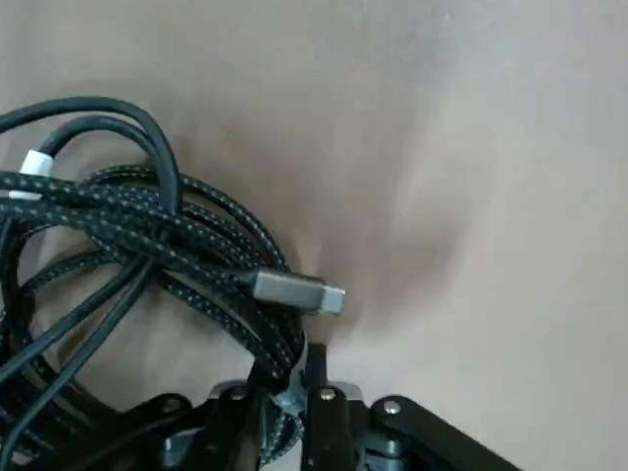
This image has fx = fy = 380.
How far is pixel (426, 157) from me, looking through this camera?
138 mm
Locate a silver plug with one point.
(299, 291)
Please tell me the depth of pixel (110, 214) as seen from the camera.
111 mm
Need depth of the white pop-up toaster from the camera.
No white pop-up toaster in view, so I can't say.
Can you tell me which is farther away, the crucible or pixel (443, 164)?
I can't see the crucible here.
